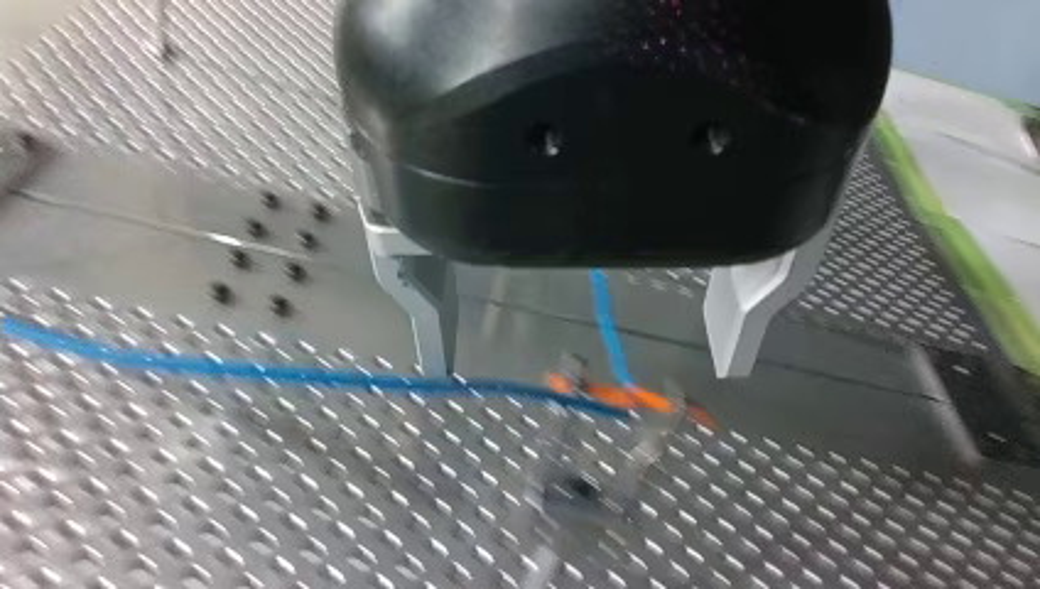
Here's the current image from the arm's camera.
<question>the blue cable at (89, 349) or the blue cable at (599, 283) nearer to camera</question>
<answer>The blue cable at (89, 349), by the look of it.</answer>
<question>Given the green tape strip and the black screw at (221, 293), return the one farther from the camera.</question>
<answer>Looks like the green tape strip.</answer>
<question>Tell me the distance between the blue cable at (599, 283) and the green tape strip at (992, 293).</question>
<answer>Best guess: 36.0cm.</answer>
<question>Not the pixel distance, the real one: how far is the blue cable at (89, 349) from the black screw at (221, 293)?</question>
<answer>Best guess: 6.7cm.</answer>
